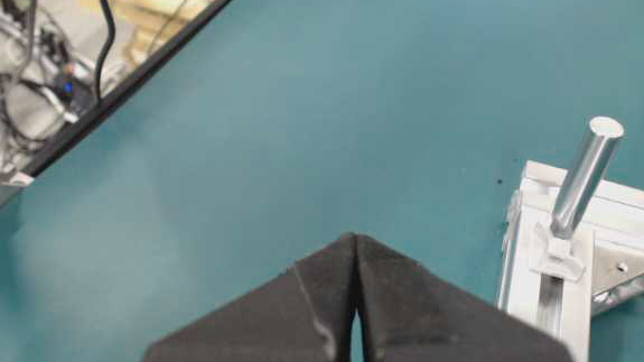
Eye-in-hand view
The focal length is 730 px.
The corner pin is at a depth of 240 mm.
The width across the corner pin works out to 11 mm.
